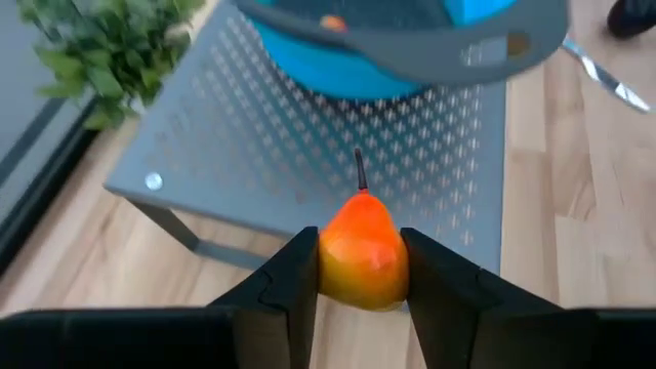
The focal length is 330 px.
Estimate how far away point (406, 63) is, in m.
0.135
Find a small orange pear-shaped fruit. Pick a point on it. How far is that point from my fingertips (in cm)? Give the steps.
Where the fingertips would meet: pixel (361, 245), depth ≈ 11.0 cm
Small orange pear-shaped fruit: pixel (363, 251), depth ≈ 9.4 cm
Forward = object depth - fingertip depth = 9.4 - 11.0 = -1.6 cm
Right of the fingertips ≈ -0.1 cm
Down from the fingertips ≈ -0.1 cm
Distance = sqrt(forward^2 + right^2 + down^2) = sqrt((-1.6)^2 + (-0.1)^2 + (-0.1)^2) = 1.6 cm
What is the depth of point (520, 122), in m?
0.411
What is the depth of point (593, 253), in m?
0.343
